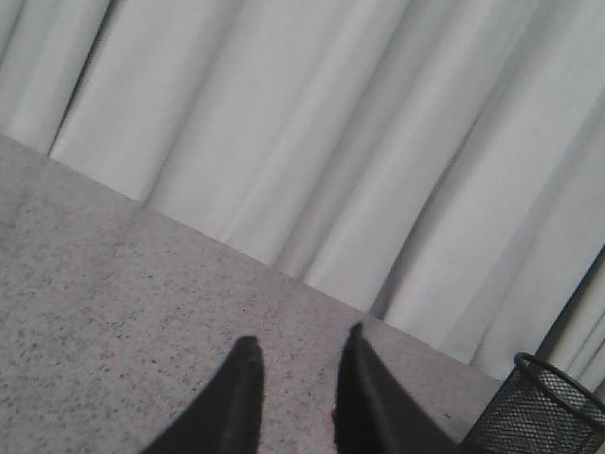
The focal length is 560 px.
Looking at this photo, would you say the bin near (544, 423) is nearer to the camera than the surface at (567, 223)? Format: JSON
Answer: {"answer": true}
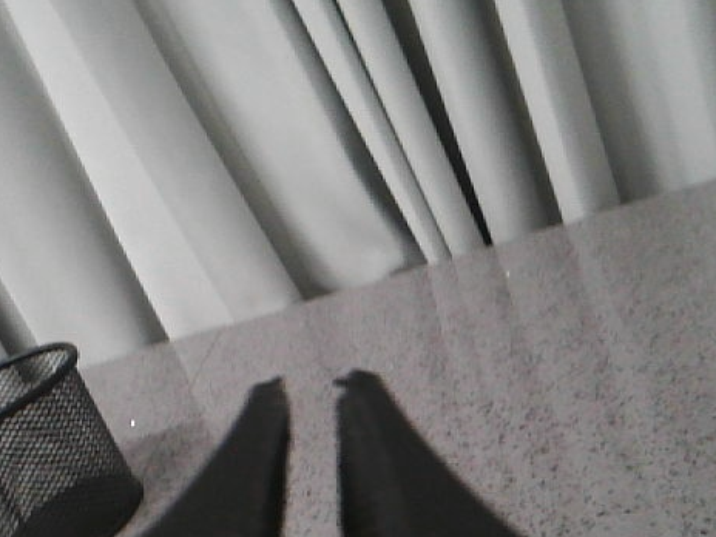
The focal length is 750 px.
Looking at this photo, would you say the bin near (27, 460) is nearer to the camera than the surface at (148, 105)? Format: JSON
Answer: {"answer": true}
